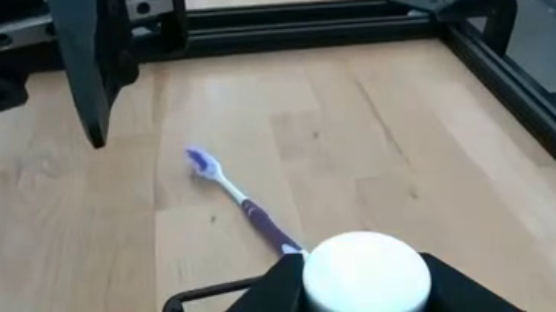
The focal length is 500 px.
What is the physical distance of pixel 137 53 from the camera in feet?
0.832

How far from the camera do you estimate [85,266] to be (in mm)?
297

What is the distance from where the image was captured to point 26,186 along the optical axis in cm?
35.4

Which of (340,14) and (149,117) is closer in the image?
(149,117)

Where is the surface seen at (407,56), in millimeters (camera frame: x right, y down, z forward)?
(133, -101, 504)

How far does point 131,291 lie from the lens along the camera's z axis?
0.926 feet

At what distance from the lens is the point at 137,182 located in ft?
1.171

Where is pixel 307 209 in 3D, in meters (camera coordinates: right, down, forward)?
(0.021, 0.036, 0.331)

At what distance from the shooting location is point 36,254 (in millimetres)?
306

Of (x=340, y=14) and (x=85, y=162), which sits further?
(x=340, y=14)

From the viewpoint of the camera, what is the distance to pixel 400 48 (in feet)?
1.702

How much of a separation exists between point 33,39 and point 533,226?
1.001 ft

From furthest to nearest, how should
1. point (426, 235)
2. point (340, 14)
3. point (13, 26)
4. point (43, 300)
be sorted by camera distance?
point (340, 14) > point (426, 235) > point (43, 300) > point (13, 26)

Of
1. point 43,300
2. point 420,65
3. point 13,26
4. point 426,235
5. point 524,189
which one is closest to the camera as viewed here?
point 13,26

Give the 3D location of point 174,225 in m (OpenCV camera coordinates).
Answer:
(-0.066, 0.045, 0.323)

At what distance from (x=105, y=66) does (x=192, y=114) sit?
20.9 centimetres

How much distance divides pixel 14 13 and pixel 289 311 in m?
0.199

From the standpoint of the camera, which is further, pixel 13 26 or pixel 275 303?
pixel 13 26

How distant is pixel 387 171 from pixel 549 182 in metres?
0.118

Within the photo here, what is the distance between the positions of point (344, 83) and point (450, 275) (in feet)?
1.268

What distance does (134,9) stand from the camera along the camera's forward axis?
23.4cm

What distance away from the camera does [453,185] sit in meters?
0.349

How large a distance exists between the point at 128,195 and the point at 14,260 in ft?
0.258
